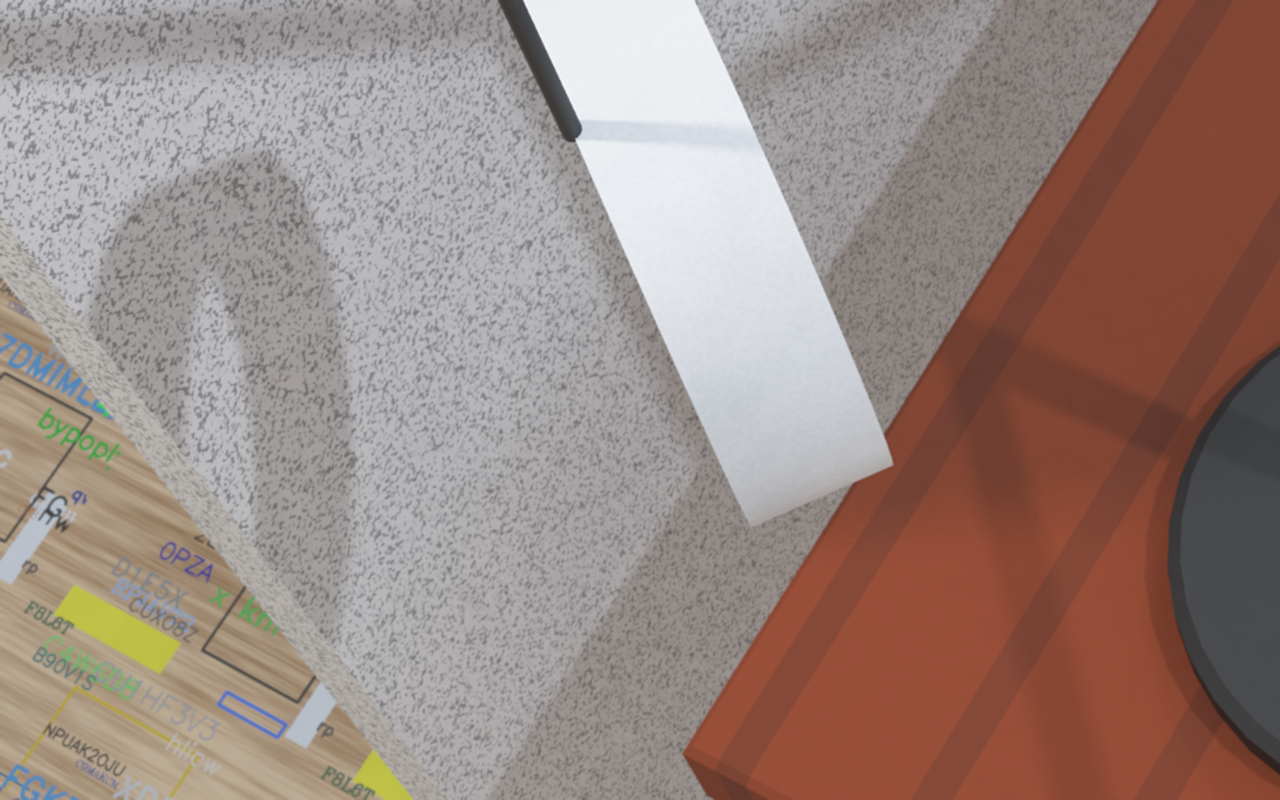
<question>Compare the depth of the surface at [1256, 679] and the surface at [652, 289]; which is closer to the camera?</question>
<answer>the surface at [652, 289]</answer>
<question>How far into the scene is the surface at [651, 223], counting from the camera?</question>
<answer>53 cm</answer>
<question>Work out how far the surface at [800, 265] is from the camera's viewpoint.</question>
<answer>53 cm</answer>
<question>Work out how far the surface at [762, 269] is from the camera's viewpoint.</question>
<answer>53 cm</answer>
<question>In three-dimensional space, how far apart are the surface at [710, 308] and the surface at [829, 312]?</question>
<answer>2 cm</answer>
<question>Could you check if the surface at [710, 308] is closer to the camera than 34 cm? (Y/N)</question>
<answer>N</answer>
